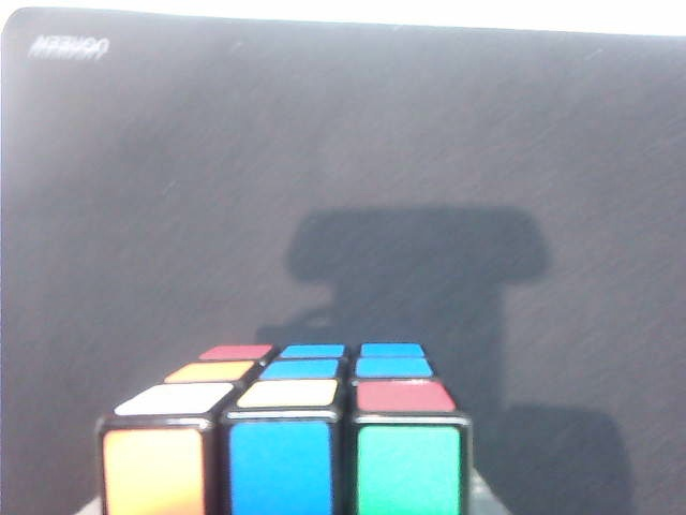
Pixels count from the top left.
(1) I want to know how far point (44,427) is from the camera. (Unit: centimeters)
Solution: 17.8 cm.
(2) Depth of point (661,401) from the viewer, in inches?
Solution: 5.5 in.
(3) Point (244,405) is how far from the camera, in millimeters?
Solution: 83 mm.
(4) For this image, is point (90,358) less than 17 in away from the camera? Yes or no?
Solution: Yes.
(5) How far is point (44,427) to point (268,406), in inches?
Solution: 5.6 in.
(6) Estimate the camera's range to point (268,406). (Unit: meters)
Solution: 0.082 m.
